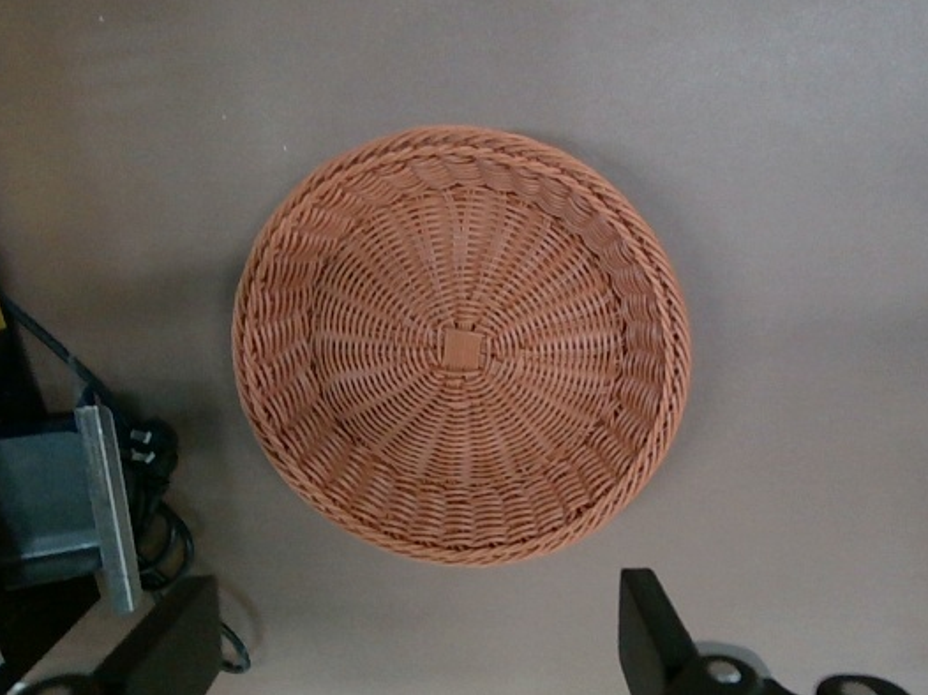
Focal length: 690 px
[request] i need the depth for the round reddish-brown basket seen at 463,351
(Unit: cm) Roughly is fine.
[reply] Approximately 48cm.
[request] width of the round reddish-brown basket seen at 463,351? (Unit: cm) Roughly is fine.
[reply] Around 29cm, I'd say.
